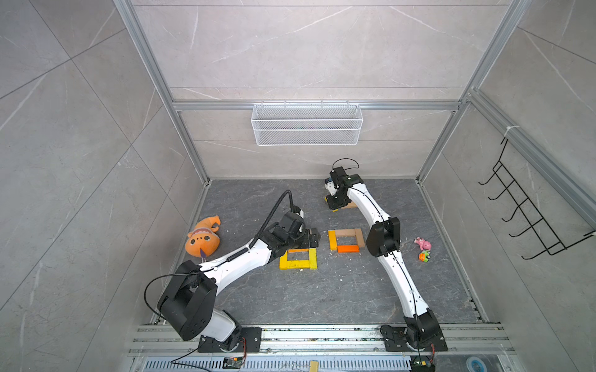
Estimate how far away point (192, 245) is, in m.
0.88
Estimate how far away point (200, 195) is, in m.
1.23
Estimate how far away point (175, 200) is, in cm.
97.7
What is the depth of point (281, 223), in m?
0.67
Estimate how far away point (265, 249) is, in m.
0.59
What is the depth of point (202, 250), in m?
0.88
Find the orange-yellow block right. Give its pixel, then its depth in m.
(333, 240), 0.984 m
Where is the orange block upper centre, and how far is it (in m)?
(346, 248), 0.966 m
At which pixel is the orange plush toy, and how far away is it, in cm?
(203, 242), 88.4 cm
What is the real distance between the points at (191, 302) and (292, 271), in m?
0.52
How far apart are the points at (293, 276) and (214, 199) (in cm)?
57.2
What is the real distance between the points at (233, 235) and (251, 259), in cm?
50.7
